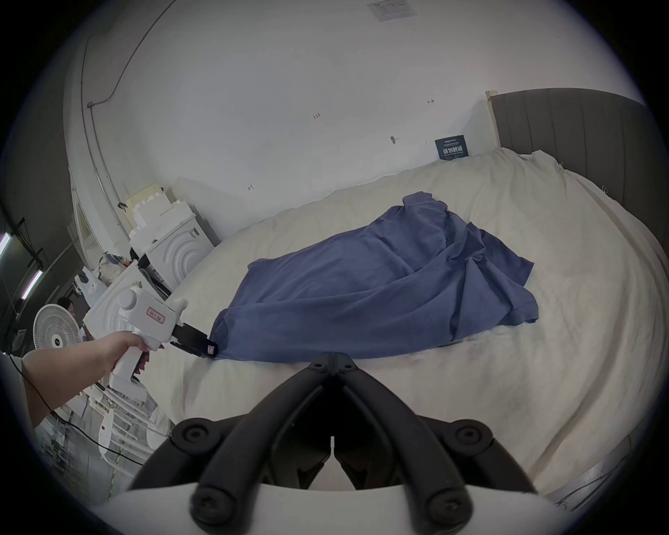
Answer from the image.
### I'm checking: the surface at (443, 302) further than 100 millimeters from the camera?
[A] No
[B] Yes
[B]

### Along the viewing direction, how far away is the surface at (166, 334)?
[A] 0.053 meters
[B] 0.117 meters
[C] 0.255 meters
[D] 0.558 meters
[C]

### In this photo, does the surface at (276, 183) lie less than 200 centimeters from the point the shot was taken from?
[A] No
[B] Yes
[B]

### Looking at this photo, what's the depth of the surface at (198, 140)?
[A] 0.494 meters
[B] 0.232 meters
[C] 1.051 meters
[C]

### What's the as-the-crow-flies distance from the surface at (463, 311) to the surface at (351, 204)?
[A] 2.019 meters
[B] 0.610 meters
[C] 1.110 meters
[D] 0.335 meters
[B]

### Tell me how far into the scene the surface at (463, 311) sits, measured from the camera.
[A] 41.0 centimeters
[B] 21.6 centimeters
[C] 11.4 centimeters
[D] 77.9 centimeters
[B]

